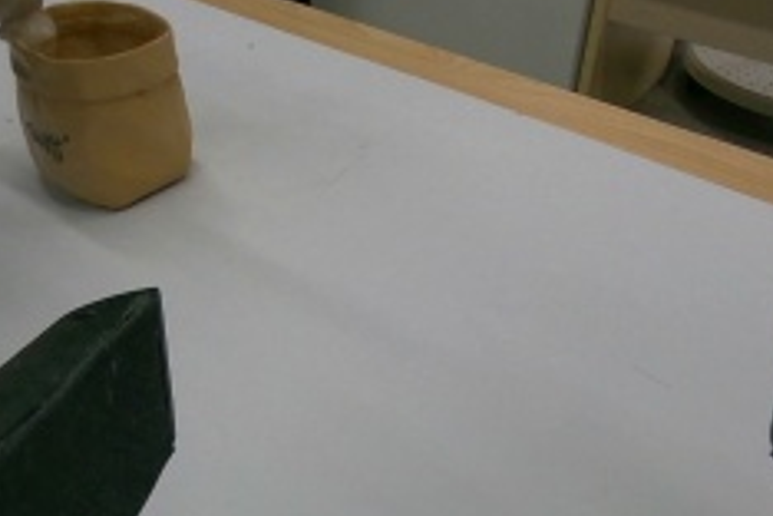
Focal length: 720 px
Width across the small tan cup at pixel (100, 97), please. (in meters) About 0.075 meters.
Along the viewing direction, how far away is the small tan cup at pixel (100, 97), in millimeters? Around 314 millimeters.
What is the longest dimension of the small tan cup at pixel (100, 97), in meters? It's 0.105 meters long.
